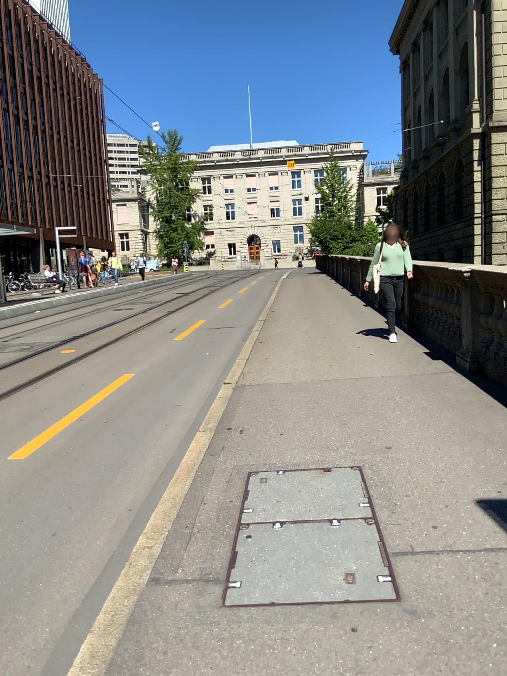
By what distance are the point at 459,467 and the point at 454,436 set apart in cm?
63

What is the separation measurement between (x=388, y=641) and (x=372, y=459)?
68.2 inches

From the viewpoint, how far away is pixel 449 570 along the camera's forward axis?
2369 mm

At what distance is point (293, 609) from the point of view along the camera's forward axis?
86.7 inches

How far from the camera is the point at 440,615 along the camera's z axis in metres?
2.10

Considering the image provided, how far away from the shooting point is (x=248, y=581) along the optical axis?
2.42 metres

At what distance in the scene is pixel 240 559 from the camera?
2.60 metres

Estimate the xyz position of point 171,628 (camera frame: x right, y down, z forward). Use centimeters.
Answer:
(-32, 112, 215)

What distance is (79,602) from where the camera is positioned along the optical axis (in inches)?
99.0

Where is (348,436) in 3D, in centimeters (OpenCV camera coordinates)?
(70, 74, 417)

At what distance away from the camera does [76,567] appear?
9.27 ft

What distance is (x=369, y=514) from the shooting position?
9.56 feet

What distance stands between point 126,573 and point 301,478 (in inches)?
49.2

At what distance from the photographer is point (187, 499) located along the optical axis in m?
3.40

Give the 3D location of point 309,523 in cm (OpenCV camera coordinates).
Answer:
(28, 96, 289)
